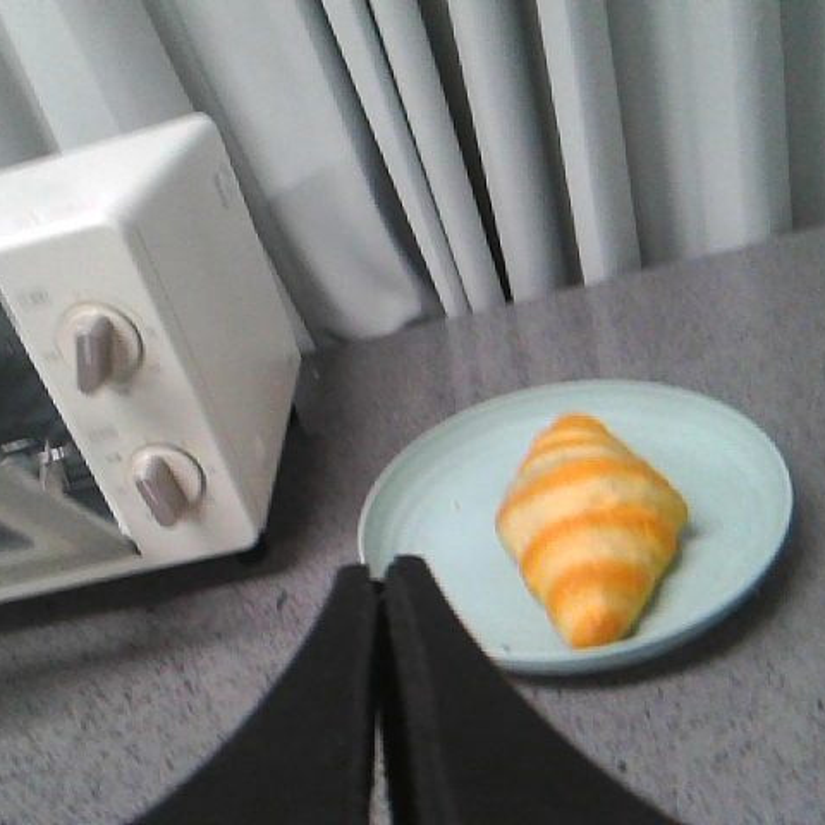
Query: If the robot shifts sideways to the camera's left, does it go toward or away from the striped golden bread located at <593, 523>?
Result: away from
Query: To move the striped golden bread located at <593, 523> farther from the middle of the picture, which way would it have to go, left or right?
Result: right
